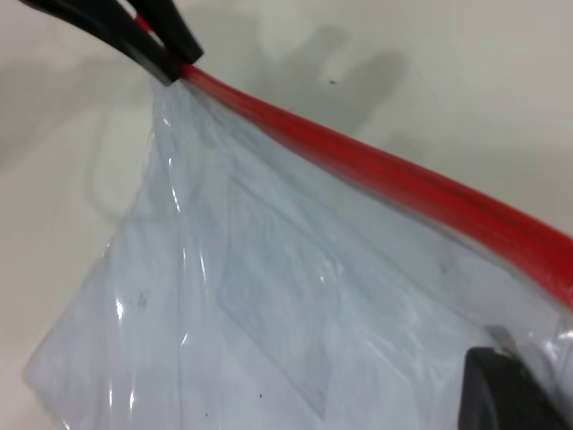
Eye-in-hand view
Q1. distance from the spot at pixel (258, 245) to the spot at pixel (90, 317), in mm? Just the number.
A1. 115

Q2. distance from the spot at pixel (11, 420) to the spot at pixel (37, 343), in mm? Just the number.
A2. 45

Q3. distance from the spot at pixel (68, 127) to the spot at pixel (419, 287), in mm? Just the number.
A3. 313

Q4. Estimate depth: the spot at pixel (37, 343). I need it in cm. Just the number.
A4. 37.5

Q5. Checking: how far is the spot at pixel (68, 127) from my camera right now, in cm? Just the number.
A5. 46.2

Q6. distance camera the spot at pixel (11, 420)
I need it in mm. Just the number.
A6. 356

